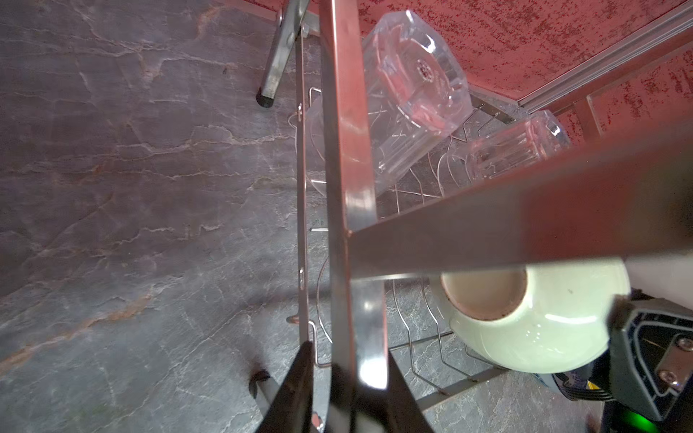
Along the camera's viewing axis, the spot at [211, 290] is 178 mm out.
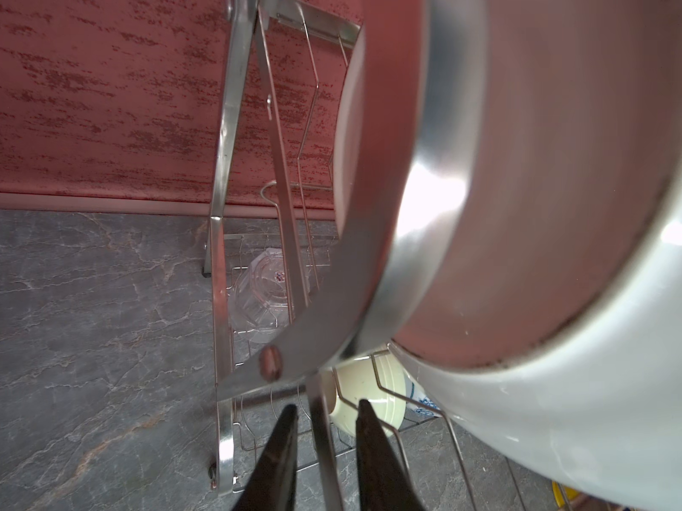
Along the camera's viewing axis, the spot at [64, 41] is 224 mm out.
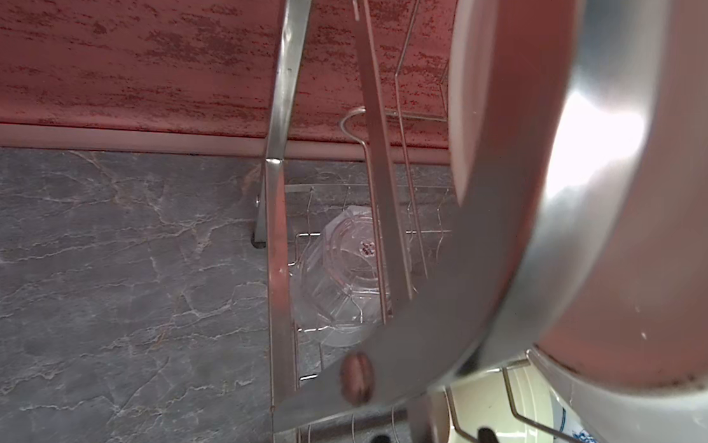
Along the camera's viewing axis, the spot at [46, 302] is 382 mm out.
